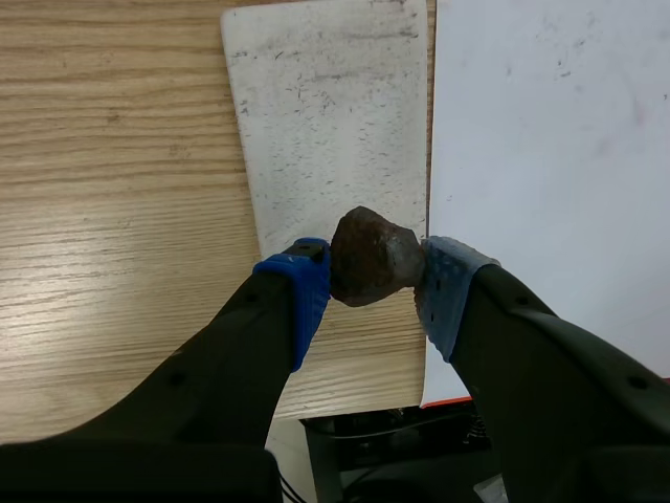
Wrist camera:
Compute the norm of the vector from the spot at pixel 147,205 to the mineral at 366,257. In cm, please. 8.4
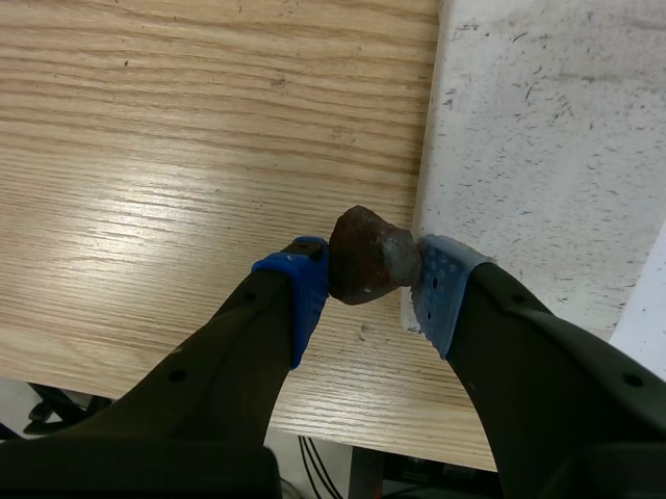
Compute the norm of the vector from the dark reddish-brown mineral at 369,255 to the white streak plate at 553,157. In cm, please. 5.3
